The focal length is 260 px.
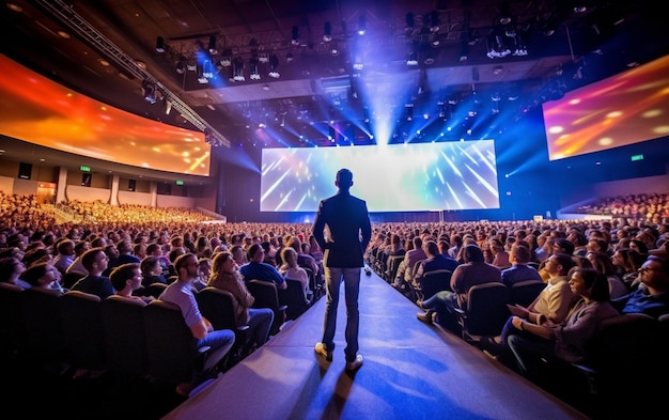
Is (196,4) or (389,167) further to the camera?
(389,167)

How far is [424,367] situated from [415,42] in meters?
10.5

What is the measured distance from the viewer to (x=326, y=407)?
1.83 metres

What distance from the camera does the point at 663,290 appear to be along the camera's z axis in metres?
1.94

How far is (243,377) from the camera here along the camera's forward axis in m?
2.14

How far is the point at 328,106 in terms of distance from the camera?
14219 millimetres

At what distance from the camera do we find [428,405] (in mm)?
1848

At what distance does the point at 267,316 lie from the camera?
2.88 meters

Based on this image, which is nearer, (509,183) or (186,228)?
(186,228)

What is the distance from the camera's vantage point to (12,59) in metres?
11.0

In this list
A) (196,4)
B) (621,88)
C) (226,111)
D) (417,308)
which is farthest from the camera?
(226,111)

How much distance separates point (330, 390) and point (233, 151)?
2275cm

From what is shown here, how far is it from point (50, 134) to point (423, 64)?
710 inches

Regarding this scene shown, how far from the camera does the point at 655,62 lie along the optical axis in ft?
33.0

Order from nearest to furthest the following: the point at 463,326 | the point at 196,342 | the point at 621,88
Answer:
1. the point at 196,342
2. the point at 463,326
3. the point at 621,88

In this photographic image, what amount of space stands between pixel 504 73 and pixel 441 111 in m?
3.65

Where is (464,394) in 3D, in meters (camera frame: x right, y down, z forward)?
(0.97, 1.38, 1.95)

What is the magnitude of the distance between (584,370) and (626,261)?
2514mm

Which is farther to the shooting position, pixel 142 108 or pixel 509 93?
pixel 142 108

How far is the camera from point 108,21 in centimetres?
880

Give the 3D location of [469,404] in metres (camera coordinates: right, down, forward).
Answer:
(0.96, 1.37, 1.85)

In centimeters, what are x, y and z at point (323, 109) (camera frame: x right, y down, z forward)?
(-63, -566, 1476)

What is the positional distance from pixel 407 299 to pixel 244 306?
285 centimetres
